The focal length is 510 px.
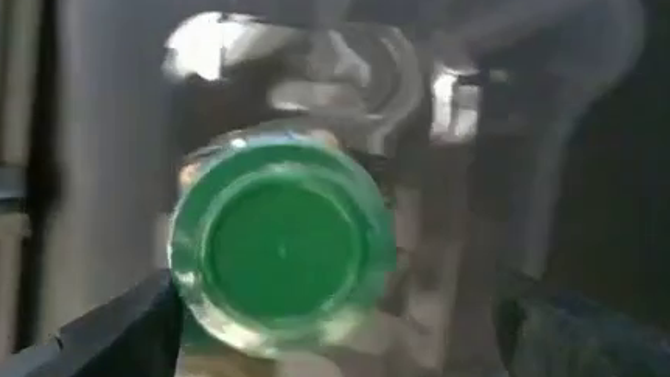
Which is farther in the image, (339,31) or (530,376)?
(339,31)

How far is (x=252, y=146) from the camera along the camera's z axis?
0.320 feet

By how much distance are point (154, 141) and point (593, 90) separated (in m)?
0.182

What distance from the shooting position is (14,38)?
171 mm

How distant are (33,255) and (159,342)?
14.3 centimetres

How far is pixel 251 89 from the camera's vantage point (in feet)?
0.654

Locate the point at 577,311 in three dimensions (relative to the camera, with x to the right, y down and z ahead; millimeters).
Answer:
(39, 20, 85)

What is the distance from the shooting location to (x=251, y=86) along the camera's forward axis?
0.654ft

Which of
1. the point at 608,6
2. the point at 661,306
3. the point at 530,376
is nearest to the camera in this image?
the point at 530,376

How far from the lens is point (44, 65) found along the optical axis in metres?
0.185

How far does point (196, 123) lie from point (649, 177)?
0.638 feet

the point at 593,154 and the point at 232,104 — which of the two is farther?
the point at 593,154

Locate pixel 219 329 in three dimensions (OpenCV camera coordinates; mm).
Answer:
(-22, 27, 94)

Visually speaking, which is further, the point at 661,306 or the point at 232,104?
the point at 661,306

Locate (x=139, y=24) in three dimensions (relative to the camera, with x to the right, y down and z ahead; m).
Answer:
(-0.076, -0.064, 0.191)

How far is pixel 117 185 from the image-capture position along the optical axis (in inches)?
7.79

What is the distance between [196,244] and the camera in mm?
93

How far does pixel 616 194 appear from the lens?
0.751ft

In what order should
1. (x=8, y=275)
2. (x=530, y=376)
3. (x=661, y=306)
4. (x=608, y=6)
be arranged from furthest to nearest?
(x=661, y=306)
(x=608, y=6)
(x=8, y=275)
(x=530, y=376)

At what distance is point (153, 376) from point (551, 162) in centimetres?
19.1

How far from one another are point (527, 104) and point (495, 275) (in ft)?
0.244

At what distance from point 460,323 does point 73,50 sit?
19.9 cm

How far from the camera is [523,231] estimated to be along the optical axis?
0.741ft
